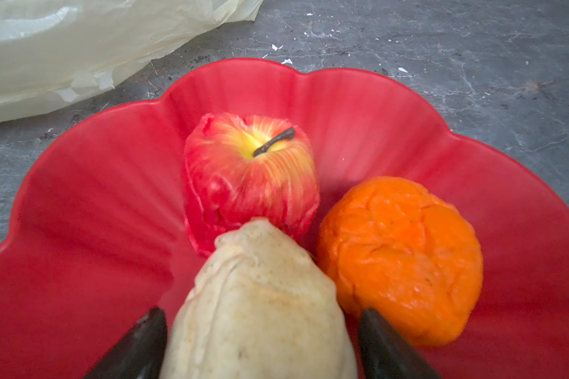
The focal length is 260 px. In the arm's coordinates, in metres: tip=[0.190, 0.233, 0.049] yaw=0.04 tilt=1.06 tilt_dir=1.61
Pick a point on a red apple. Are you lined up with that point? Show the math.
Red apple: at (250, 180)
Going straight down, the gripper lands at: (261, 318)
Gap right in the picture: about -0.004 m
Gap up in the picture: about 0.042 m
Picture right, in the arm's axes = (cos(yaw), sin(yaw)) = (cos(0.04), sin(0.04)) = (0.999, 0.040)
Picture up, in the arm's axes = (-sin(yaw), cos(yaw)) = (-0.040, 0.999)
Move = gap right * picture right + gap up * picture up = -0.004 * (0.999, 0.040) + 0.042 * (-0.040, 0.999) = (-0.006, 0.042) m
Target = tip + move = (0.190, 0.233) + (-0.006, 0.042) = (0.184, 0.275) m
Distance to move = sqrt((-0.006)^2 + 0.042^2) = 0.042 m
Lined up (within 0.02 m)? 0.042 >= 0.02, so no
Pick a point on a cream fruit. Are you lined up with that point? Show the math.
Cream fruit: at (258, 339)
Going straight down, the gripper lands at: (261, 318)
Gap right in the picture: about 0.000 m
Gap up in the picture: about -0.007 m
Picture right, in the arm's axes = (cos(yaw), sin(yaw)) = (cos(0.04), sin(0.04)) = (0.999, 0.040)
Picture up, in the arm's axes = (-sin(yaw), cos(yaw)) = (-0.040, 0.999)
Move = gap right * picture right + gap up * picture up = 0.000 * (0.999, 0.040) + (-0.007) * (-0.040, 0.999) = (0.000, -0.007) m
Target = tip + move = (0.190, 0.233) + (0.000, -0.007) = (0.190, 0.226) m
Distance to move = sqrt(0.000^2 + (-0.007)^2) = 0.007 m
Lined up (within 0.02 m)? 0.007 < 0.02, so yes
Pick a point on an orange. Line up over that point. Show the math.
Orange: at (398, 256)
Going straight down, the gripper lands at: (261, 318)
Gap right in the picture: about 0.054 m
Gap up in the picture: about 0.020 m
Picture right, in the arm's axes = (cos(yaw), sin(yaw)) = (cos(0.04), sin(0.04)) = (0.999, 0.040)
Picture up, in the arm's axes = (-sin(yaw), cos(yaw)) = (-0.040, 0.999)
Move = gap right * picture right + gap up * picture up = 0.054 * (0.999, 0.040) + 0.020 * (-0.040, 0.999) = (0.053, 0.022) m
Target = tip + move = (0.190, 0.233) + (0.053, 0.022) = (0.243, 0.255) m
Distance to move = sqrt(0.053^2 + 0.022^2) = 0.057 m
Lined up before moving (within 0.02 m)? 0.057 >= 0.02, so no
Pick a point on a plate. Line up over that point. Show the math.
Plate: at (63, 220)
Going straight down, the gripper lands at: (261, 318)
Gap right in the picture: about -0.091 m
Gap up in the picture: about 0.040 m
Picture right, in the arm's axes = (cos(yaw), sin(yaw)) = (cos(0.04), sin(0.04)) = (0.999, 0.040)
Picture up, in the arm's axes = (-sin(yaw), cos(yaw)) = (-0.040, 0.999)
Move = gap right * picture right + gap up * picture up = -0.091 * (0.999, 0.040) + 0.040 * (-0.040, 0.999) = (-0.093, 0.036) m
Target = tip + move = (0.190, 0.233) + (-0.093, 0.036) = (0.097, 0.269) m
Distance to move = sqrt((-0.093)^2 + 0.036^2) = 0.100 m
Lined up before moving (within 0.02 m)? 0.100 >= 0.02, so no
